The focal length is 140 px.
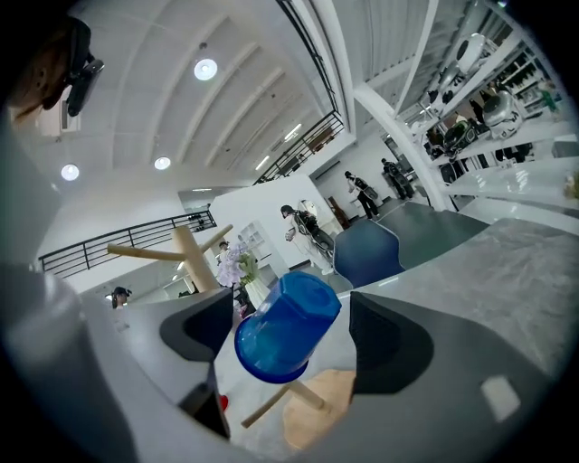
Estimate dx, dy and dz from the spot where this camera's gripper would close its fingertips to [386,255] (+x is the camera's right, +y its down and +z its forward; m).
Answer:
(0.618, 0.137, 0.648)

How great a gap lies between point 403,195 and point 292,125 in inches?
256.95

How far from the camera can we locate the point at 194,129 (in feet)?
12.95

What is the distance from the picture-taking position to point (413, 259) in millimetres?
1256

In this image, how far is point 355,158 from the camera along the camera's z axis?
453.7cm

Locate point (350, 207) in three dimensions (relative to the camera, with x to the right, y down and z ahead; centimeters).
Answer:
(231.1, -69.6, 498.8)

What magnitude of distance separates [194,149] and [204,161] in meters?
0.96

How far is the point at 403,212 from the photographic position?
8.854 feet

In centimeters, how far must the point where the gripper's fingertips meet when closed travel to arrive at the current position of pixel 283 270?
407.5

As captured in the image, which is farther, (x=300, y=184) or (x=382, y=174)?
(x=382, y=174)

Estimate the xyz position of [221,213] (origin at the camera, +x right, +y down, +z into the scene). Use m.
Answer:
(-2.593, -0.442, 4.811)

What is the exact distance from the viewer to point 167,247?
353.9 cm

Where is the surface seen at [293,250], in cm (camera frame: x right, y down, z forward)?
(9.4, 74.2, 396.0)

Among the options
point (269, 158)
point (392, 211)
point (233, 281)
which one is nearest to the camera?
point (233, 281)

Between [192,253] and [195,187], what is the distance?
707.6cm

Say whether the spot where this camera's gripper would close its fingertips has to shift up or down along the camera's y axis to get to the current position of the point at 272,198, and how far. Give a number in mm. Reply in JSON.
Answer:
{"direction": "up", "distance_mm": 818}

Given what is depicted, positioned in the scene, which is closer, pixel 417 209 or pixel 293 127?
pixel 417 209

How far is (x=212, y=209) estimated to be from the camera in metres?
5.04

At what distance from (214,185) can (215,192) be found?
3.460 ft

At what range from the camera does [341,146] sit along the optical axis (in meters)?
3.91

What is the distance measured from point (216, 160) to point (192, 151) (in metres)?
1.39

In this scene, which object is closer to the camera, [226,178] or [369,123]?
[369,123]

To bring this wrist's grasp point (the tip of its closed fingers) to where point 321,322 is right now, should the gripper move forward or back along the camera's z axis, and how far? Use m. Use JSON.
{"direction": "back", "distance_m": 0.023}

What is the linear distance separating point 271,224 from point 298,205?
104.6cm

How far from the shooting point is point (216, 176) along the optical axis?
6.54 m

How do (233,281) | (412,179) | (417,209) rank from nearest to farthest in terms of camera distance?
(233,281), (417,209), (412,179)

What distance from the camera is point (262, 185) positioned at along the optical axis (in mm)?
3821
